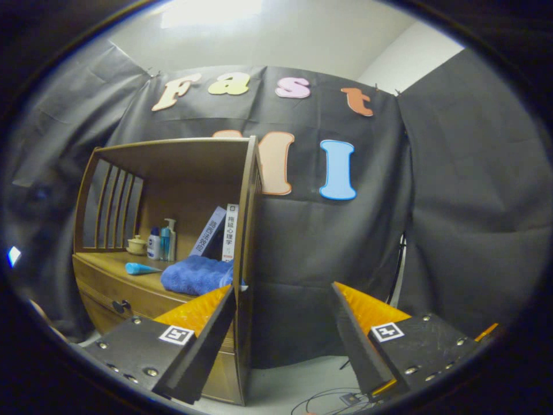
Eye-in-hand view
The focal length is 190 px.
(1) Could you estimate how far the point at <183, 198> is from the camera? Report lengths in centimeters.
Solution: 73.1 cm
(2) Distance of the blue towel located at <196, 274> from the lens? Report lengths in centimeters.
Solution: 33.5 cm
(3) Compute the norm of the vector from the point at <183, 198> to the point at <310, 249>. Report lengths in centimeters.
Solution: 58.0 cm
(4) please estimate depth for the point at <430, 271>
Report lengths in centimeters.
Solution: 60.7 cm
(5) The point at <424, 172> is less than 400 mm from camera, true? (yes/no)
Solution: no
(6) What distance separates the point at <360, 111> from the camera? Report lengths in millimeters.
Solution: 867 mm
